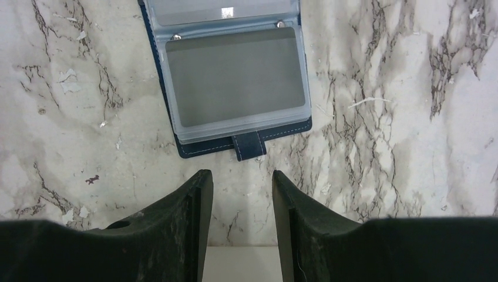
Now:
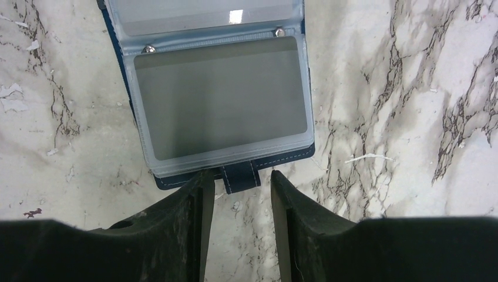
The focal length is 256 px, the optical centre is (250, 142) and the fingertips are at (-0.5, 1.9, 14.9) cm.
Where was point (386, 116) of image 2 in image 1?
[378, 61]
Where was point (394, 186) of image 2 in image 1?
[396, 126]
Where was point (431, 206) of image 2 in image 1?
[433, 142]
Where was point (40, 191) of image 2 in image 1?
[96, 159]
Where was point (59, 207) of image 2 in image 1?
[112, 172]
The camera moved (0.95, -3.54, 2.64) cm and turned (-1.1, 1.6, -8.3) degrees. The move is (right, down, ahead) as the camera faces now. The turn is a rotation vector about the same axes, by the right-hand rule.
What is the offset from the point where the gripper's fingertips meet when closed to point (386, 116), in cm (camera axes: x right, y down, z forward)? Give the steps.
Same point in image 1: (378, 61)
Lens distortion: small
Corrected for the turn = (378, 61) rotated by (1.1, -1.6, 8.3) degrees = (380, 75)
Disparity in y = 75 - 116 = -41 px
Pixels from centre = 75 - 142 = -67 px
Depth = (focal length * move down - pixels from centre * move ahead) / disparity = (256 * (-3.54) - (-67) * 2.64) / (-41) = (-906.24 - (-176.88)) / (-41) = -729.36 / (-41) = 17.8 cm
Right of the camera = (x - centre x) * depth / focal length = (386 - 250) * 17.8 / 256 = 9.5 cm
Down from the camera = (y - centre y) * depth / focal length = (116 - 142) * 17.8 / 256 = -1.8 cm
Offset = (right, down, depth) - fingertips = (9.5, -1.8, 17.8) - (-0.5, 1.9, 14.9) = (10.0, -3.7, 2.9) cm
Would the fingertips close on that exact spot? no
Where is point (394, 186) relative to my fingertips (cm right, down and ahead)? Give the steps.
Same point in image 1: (396, 126)
Lens distortion: small
Corrected for the turn = (396, 126) rotated by (1.1, -1.6, 8.3) degrees = (388, 142)
Disparity in y = 142 - 186 = -44 px
Pixels from centre = 142 - 142 = 0 px
Depth = (focal length * move down - pixels from centre * move ahead) / disparity = (256 * (-3.54) - 0 * 2.64) / (-44) = (-906.24 - 0) / (-44) = -906.24 / (-44) = 20.6 cm
Right of the camera = (x - centre x) * depth / focal length = (394 - 250) * 20.6 / 256 = 11.6 cm
Down from the camera = (y - centre y) * depth / focal length = (186 - 142) * 20.6 / 256 = 3.5 cm
Offset = (right, down, depth) - fingertips = (11.6, 3.5, 20.6) - (-0.5, 1.9, 14.9) = (12.1, 1.6, 5.7) cm
Would the fingertips close on that exact spot? no
